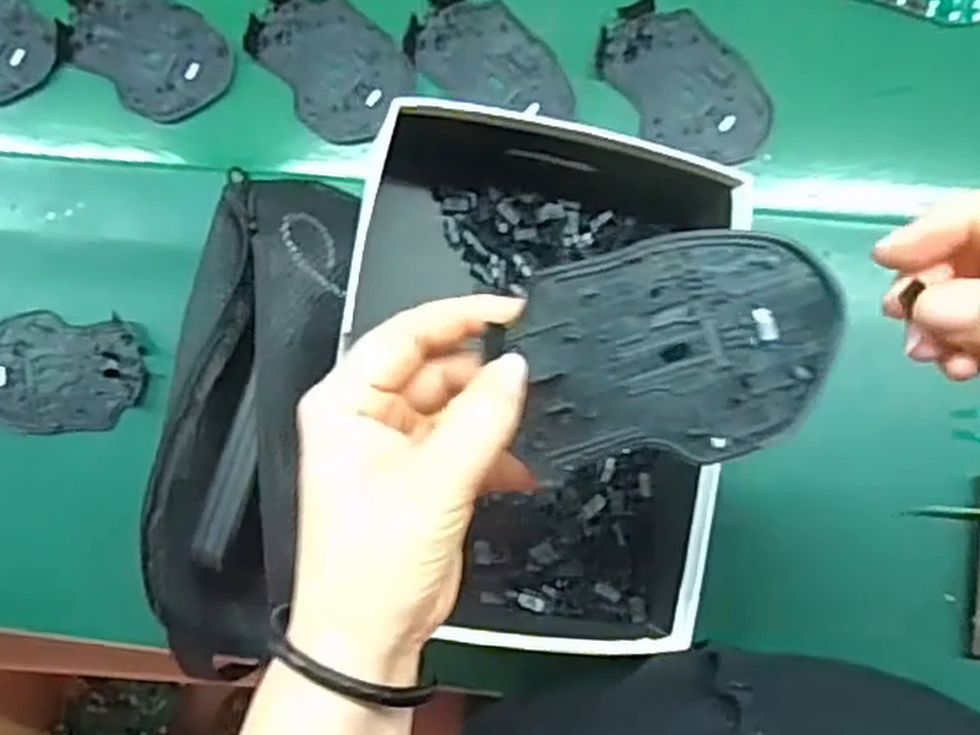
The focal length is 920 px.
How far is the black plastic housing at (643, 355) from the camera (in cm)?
31.2
